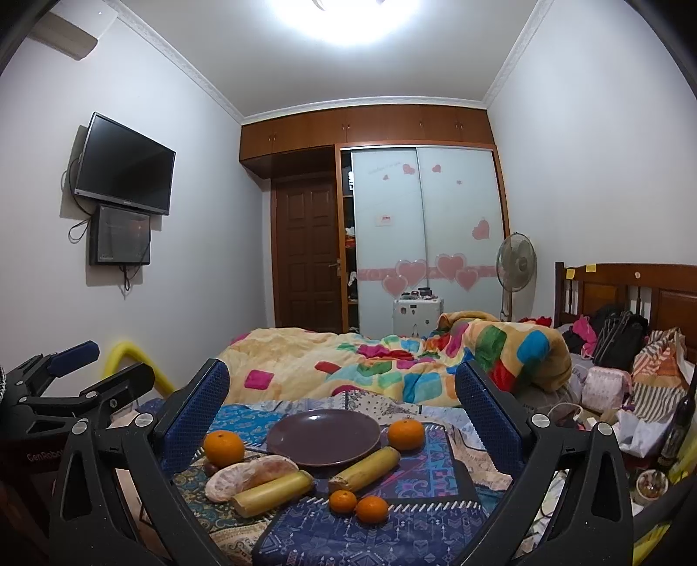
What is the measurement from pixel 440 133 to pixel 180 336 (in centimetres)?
274.1

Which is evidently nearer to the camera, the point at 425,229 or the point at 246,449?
the point at 246,449

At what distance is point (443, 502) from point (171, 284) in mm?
1812

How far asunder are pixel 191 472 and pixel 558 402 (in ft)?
3.04

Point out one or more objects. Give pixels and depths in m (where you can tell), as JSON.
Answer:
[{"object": "empty purple plate", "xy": [323, 437], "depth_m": 0.425}, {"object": "patterned cloth", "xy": [370, 523]}, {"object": "yellow cut stalk", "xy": [273, 492], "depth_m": 0.251}]

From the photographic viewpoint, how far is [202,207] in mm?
1864

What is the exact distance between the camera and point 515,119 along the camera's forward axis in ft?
4.98

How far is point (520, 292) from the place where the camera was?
71.33 inches

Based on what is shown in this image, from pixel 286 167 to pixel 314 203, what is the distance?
0.52 m

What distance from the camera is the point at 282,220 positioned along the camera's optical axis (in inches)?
118.69

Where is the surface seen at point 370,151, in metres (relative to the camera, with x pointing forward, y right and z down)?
(2.259, 0.280, -1.271)

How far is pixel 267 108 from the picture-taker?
2219 mm

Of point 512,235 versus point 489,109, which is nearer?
point 512,235

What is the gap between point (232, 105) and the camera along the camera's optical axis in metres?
2.04

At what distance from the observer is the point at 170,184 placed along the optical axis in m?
1.36

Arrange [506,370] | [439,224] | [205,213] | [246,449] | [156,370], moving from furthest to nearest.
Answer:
[439,224], [205,213], [156,370], [506,370], [246,449]

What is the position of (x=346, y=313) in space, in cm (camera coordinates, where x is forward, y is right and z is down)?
(232.2, 5.5, 21.2)

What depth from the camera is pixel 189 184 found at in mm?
1667
